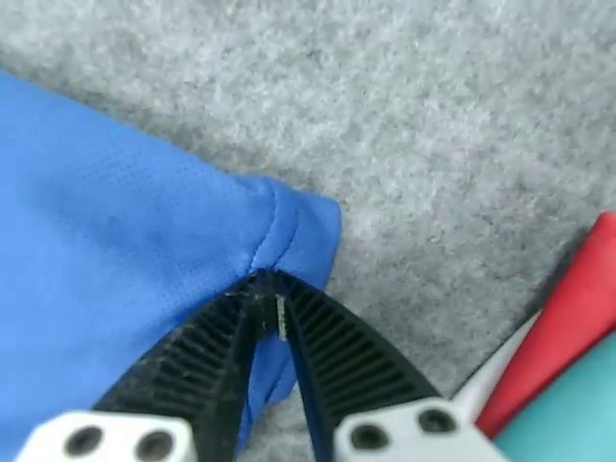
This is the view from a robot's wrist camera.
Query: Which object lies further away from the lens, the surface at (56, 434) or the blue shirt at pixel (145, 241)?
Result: the blue shirt at pixel (145, 241)
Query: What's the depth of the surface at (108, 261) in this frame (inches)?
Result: about 4.2 inches
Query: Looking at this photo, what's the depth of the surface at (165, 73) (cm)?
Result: about 10.5 centimeters
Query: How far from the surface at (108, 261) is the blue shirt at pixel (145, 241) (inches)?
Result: about 0.4 inches
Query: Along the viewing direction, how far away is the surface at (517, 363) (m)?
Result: about 0.116 meters
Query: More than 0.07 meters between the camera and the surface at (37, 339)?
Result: yes
